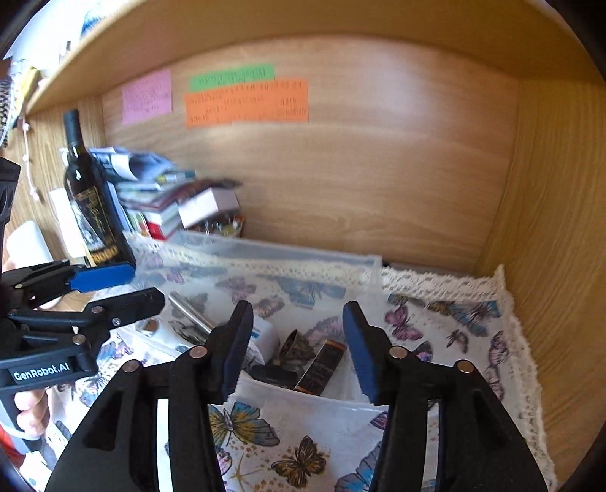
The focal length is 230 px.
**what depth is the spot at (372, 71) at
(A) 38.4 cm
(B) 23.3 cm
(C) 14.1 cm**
B

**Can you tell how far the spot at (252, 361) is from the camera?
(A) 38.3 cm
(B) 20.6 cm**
B

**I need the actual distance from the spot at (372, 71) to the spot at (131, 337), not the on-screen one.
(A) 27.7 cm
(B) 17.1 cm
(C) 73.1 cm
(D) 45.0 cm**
D

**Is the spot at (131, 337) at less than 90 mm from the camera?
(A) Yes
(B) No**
B

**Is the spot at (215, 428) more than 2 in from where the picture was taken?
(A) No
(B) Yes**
B

